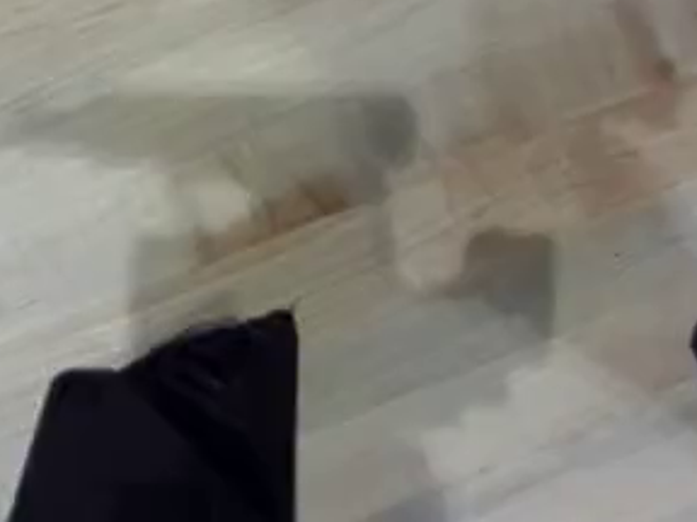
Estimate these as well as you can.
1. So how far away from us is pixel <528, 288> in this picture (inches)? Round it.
16
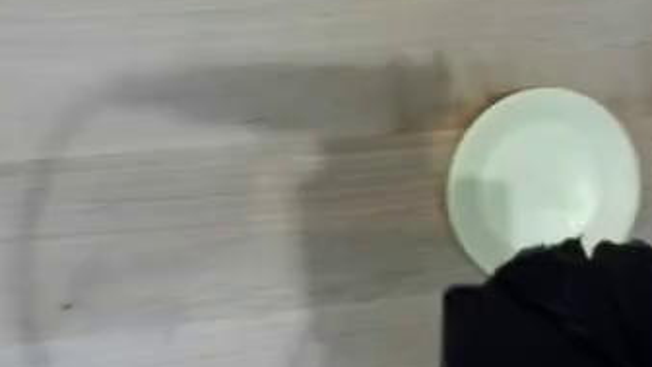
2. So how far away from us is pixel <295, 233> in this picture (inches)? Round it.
15
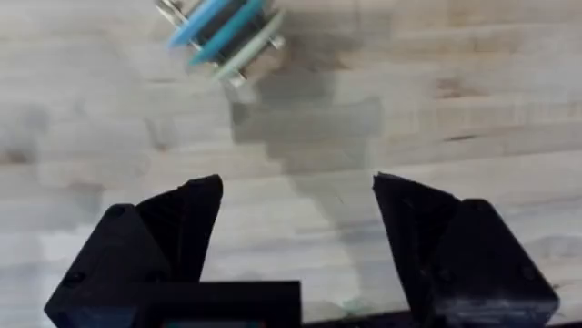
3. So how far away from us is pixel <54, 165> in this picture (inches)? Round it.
16
